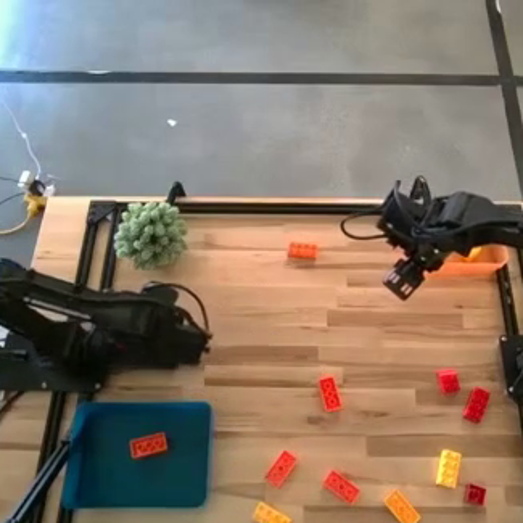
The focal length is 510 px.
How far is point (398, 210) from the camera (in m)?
0.818
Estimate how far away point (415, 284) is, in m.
0.910
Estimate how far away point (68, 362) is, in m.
0.913
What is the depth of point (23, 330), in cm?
80.9
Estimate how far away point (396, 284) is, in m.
0.908
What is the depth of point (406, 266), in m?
0.941
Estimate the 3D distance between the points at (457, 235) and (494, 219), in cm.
5.5
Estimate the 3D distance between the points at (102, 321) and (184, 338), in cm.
13.1
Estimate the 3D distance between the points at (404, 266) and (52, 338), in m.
0.632
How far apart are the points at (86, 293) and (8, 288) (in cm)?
9.6
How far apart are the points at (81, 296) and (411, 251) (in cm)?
54.1
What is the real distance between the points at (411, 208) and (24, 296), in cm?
57.2
